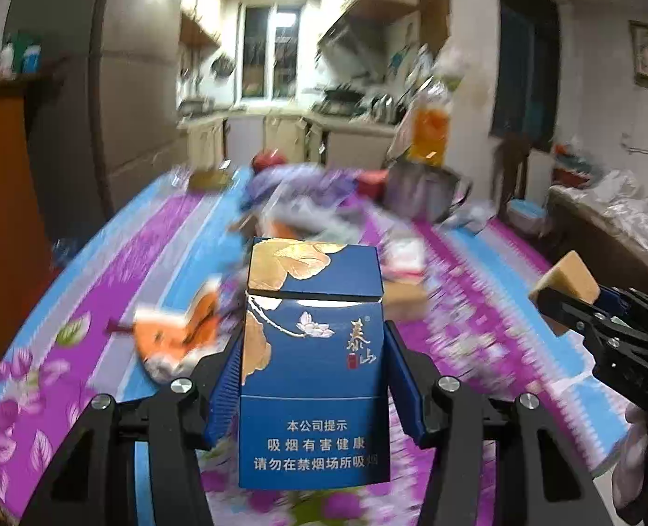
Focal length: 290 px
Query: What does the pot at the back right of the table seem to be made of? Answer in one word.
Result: Metal
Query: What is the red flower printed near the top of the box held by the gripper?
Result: The flowers on it are gold and white, not red.
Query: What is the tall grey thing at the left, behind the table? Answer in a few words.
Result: It looks like a fridge.
Query: Is the blue cigarette pack located at 313,364 nearer than 20 cm to the camera or not? Yes or no?
Result: Yes.
